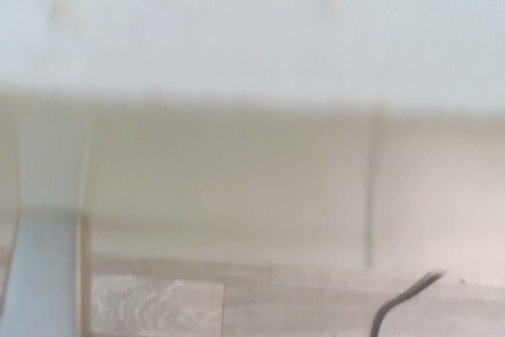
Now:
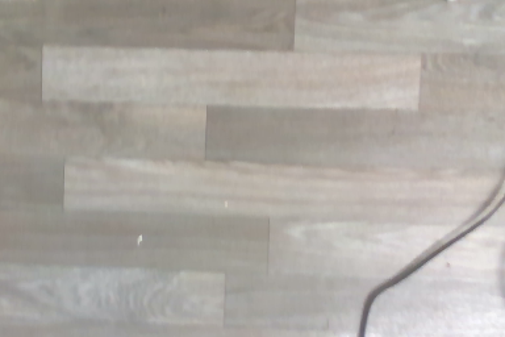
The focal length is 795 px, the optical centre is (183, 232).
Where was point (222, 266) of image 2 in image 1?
[221, 277]
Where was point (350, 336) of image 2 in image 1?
out of view
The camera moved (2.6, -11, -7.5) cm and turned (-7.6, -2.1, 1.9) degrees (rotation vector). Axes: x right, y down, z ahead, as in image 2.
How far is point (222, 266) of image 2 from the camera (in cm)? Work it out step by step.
In image 1: (221, 277)
Lens distortion: small
Corrected for the turn = (221, 277) rotated by (7.6, 2.1, -1.9) degrees = (250, 170)
Parallax in y = 170 - 266 = -96 px
Pixels from centre = 170 - 232 = -62 px
Depth = (focal length · move down - pixels from centre · move ahead) / parallax = (795 · (-11) - (-62) · (-7.5)) / (-96) = (-8745 - 465) / (-96) = -9210 / (-96) = 95.9 cm
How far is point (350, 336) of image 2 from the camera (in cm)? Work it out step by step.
In image 1: out of view, so can't triangulate
Depth by eye ≈ 94.5 cm
